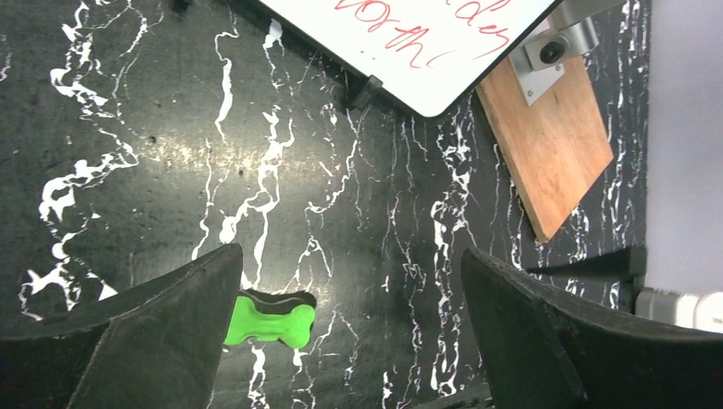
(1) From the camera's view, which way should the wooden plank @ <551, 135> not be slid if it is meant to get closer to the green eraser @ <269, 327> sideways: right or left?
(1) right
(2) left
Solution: 1
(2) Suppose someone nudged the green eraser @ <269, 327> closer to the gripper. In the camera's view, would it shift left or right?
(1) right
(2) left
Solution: 1
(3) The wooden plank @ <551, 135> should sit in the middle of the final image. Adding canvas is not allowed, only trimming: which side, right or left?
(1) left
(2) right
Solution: 1
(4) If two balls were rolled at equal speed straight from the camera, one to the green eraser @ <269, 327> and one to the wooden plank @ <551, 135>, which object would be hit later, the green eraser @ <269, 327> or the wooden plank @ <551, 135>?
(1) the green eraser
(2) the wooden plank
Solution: 2
